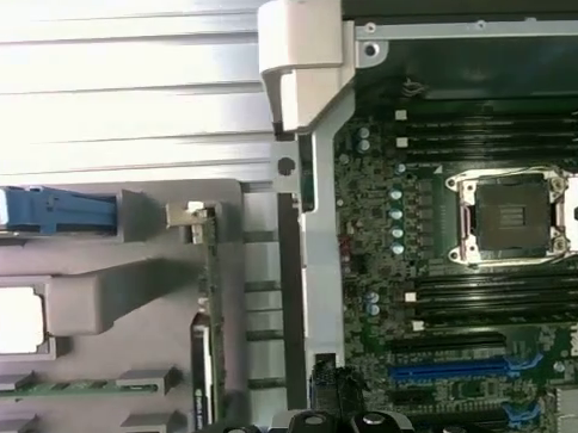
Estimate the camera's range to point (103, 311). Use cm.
The depth is 23.5 centimetres.
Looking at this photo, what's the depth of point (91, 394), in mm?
The depth is 349 millimetres.
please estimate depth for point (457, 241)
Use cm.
Close to 35.3 centimetres.
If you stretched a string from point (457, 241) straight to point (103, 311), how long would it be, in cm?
About 25.3 centimetres.
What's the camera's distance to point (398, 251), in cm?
34.7 centimetres.
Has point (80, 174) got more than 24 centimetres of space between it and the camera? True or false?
true
